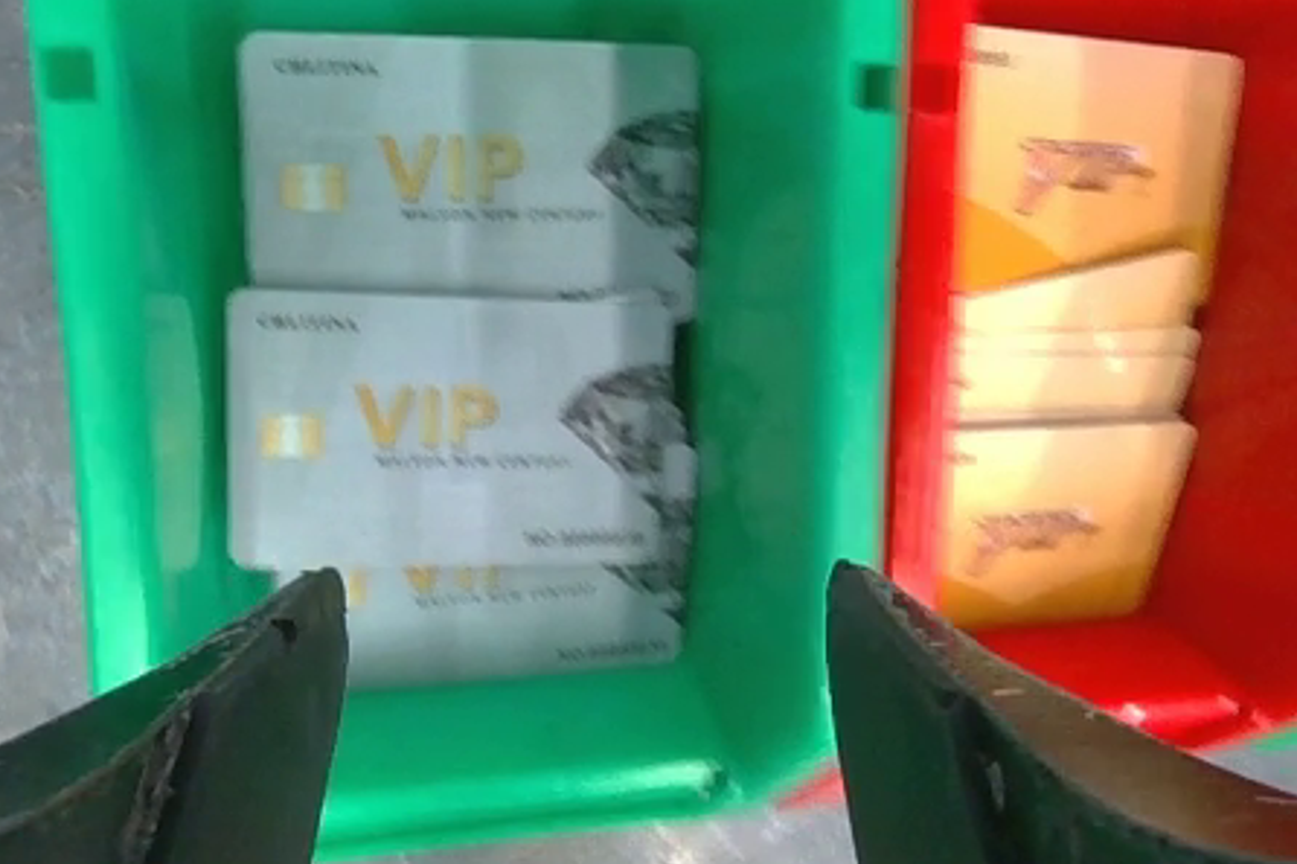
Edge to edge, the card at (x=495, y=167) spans 5 cm.
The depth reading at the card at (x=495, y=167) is 22 cm.
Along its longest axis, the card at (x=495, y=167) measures 9 cm.
